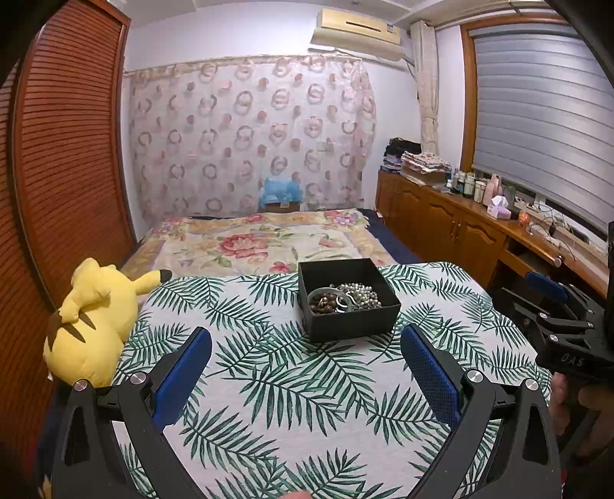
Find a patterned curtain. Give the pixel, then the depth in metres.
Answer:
(250, 138), 1.841 metres

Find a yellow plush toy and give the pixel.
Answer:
[91, 322]

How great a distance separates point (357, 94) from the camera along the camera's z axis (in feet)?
5.83

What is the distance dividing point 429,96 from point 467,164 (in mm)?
738

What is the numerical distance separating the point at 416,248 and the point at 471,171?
86.0 centimetres

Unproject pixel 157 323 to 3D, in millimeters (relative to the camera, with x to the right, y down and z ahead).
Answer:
(-247, 101, 324)

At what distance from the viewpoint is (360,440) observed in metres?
0.20

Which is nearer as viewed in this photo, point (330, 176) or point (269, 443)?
point (269, 443)

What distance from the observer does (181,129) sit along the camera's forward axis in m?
1.62

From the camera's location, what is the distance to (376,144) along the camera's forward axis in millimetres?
2079

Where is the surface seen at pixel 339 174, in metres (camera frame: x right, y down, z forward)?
(0.306, -0.825, 2.135)

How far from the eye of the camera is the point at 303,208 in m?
2.24

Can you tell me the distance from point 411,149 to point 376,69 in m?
0.90

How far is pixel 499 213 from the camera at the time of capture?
1.03 meters

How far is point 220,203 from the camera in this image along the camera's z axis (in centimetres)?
204.7

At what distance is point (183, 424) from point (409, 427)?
0.26 meters

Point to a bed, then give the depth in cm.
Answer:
(261, 241), 123.0 cm

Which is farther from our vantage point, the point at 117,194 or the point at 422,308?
the point at 117,194

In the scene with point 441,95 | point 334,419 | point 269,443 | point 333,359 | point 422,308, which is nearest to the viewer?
point 269,443

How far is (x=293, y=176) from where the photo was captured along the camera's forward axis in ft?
6.89
